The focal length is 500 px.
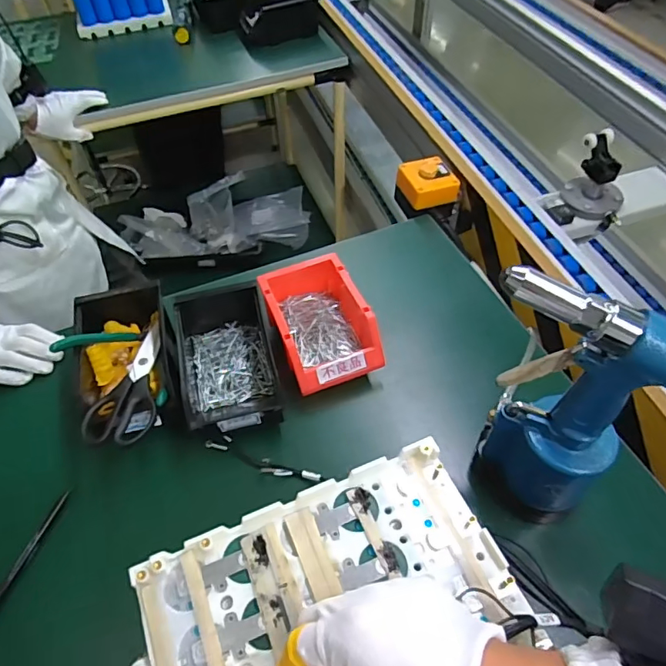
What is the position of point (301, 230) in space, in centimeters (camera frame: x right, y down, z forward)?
(-11.7, -36.7, 182.0)

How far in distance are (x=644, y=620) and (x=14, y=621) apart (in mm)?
516

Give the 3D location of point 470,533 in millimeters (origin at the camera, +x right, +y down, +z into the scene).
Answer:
(96, 141, 350)

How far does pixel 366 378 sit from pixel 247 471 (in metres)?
0.197

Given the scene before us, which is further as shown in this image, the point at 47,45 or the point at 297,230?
the point at 297,230

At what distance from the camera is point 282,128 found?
2.279 meters

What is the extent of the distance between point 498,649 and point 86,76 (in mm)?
1702

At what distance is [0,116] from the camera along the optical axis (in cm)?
74.5

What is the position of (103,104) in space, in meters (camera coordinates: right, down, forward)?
(-0.518, -0.514, 1.128)

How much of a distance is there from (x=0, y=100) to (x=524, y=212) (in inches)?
32.91

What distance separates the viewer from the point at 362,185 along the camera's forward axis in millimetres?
1591

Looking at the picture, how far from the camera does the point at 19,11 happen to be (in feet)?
6.276

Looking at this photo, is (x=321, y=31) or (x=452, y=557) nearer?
(x=452, y=557)

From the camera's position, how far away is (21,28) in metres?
1.492

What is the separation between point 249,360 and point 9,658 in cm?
37.7

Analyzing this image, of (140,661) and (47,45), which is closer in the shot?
(140,661)

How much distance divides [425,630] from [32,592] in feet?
1.375

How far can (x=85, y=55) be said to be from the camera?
1.430 meters

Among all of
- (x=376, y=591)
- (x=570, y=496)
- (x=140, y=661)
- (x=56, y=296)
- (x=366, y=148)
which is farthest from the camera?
(x=366, y=148)

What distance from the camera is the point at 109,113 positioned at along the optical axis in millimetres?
1142

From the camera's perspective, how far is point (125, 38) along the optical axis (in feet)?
4.741

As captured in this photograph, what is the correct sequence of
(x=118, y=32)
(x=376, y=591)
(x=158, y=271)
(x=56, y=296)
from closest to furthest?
(x=376, y=591) < (x=56, y=296) < (x=118, y=32) < (x=158, y=271)

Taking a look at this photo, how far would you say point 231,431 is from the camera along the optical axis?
1.865 feet
